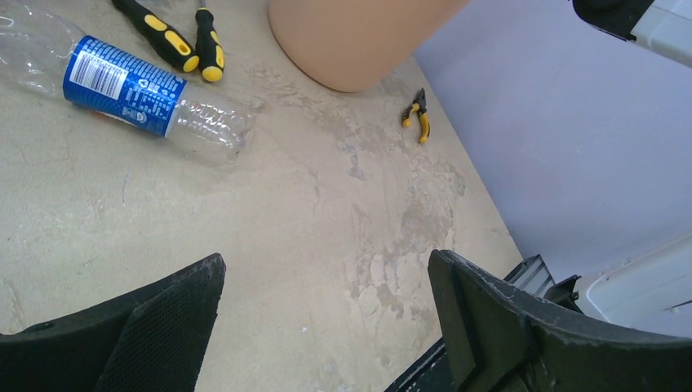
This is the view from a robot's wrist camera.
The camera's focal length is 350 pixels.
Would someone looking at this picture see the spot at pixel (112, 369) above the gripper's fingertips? No.
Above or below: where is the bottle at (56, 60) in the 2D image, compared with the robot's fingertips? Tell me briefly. The bottle at (56, 60) appears above the robot's fingertips in the 2D image.
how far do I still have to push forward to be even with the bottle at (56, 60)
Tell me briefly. 0.174 metres more.
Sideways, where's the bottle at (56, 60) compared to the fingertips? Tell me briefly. Just about 0.217 metres left.
